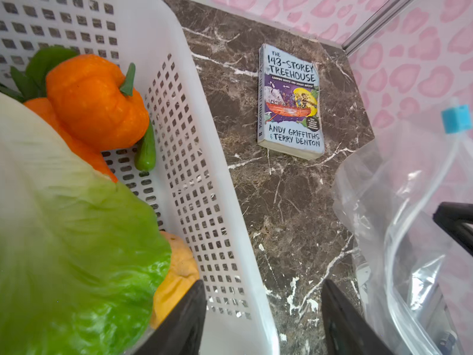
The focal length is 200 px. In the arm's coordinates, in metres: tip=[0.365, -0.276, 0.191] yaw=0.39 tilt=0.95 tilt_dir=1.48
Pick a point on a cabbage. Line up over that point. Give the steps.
Cabbage: pixel (77, 249)
Spot straight below the gripper: (193, 273)
Error right in the picture ≈ -0.079 m
Error up in the picture ≈ 0.020 m
Picture right, in the arm's axes = (cos(yaw), sin(yaw)) = (cos(0.39), sin(0.39)) = (0.925, 0.380)
Picture up, in the arm's axes = (-sin(yaw), cos(yaw)) = (-0.380, 0.925)
Move = error right × picture right + error up × picture up = -0.079 × (0.925, 0.380) + 0.020 × (-0.380, 0.925) = (-0.081, -0.012) m
New position = tip + move = (0.365, -0.276) + (-0.081, -0.012) = (0.284, -0.288) m
Distance to move = √((-0.081)² + (-0.012)²) = 0.082 m
Lined up before moving (within 0.02 m)? 0.082 ≥ 0.02, so no
